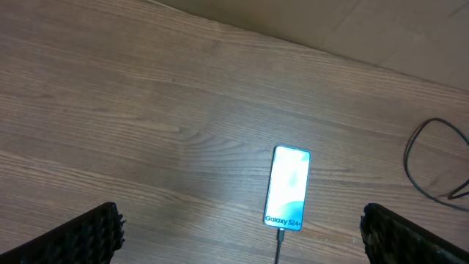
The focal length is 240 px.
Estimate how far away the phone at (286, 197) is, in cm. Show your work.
Actual size ≈ 15.8 cm
Edges: (282, 227), (294, 148)
Size in the image = √((294 − 282)² + (227 − 148)²) = 80 px
Depth = focal length × actual size ÷ size in the image = 240 × 15.8 ÷ 80 = 47.4 cm
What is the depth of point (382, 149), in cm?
52.3
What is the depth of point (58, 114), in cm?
45.4
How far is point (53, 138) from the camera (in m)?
0.45
